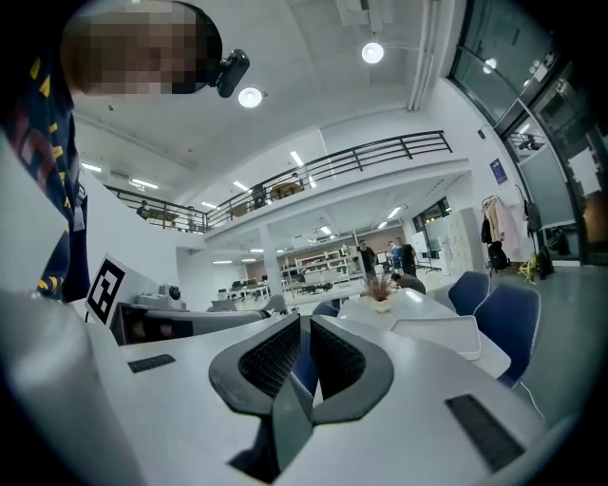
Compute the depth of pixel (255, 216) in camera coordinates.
Approximately 3.48 m.
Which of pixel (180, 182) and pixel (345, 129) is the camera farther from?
That's pixel (180, 182).
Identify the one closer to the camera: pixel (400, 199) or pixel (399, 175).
Pixel (399, 175) is the nearer one.
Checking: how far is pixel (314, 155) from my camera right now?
The camera is 5.25 m from pixel (314, 155).
